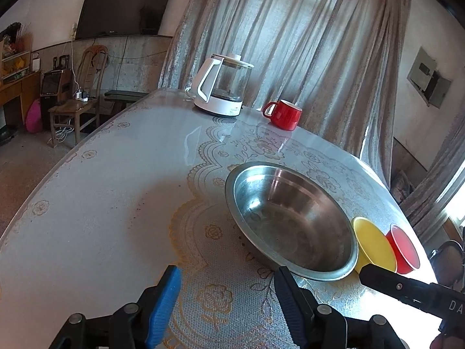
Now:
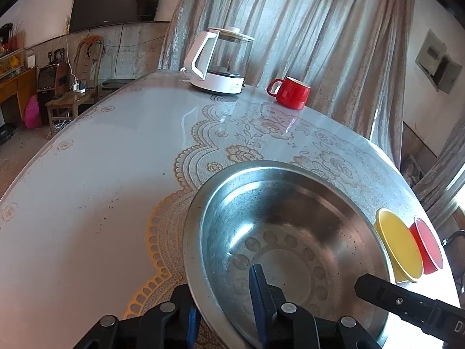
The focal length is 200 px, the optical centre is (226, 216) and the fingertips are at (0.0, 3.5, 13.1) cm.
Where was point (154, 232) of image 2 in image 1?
[174, 230]
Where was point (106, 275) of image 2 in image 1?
[138, 260]
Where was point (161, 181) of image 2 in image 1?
[178, 191]
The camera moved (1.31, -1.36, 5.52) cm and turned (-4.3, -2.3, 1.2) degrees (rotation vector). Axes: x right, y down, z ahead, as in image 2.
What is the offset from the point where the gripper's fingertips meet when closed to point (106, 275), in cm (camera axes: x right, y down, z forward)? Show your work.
Match in image 1: (138, 260)
Lens distortion: too large to triangulate
Depth ~ 12.3 cm
Right of the camera ~ -8.9 cm
Down from the camera ~ 4.3 cm
Offset = (right, down, depth) - fingertips = (-8.9, 4.3, 12.3) - (0.0, 3.5, 13.1) = (-8.9, 0.8, -0.8) cm
Between the fingers? no
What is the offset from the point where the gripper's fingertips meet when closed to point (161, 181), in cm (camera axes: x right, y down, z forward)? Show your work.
Match in image 1: (178, 191)
Lens distortion: small
Without the rotation = (178, 191) rotated by (4.3, 2.3, -1.2) degrees = (185, 177)
Shift in x = 185 - 161 = 24 px
Pixels from centre = 185 - 226 = -41 px
Depth = (focal length * move right - pixels from centre * move ahead) / shift = (200 * 1.31 - (-41) * 5.52) / 24 = (262 - (-226.32)) / 24 = 488.32 / 24 = 20.3 cm
Right of the camera ~ -6.9 cm
Down from the camera ~ -3.7 cm
Offset = (right, down, depth) - fingertips = (-6.9, -3.7, 20.3) - (0.0, 3.5, 13.1) = (-6.9, -7.2, 7.2) cm
Between the fingers? no
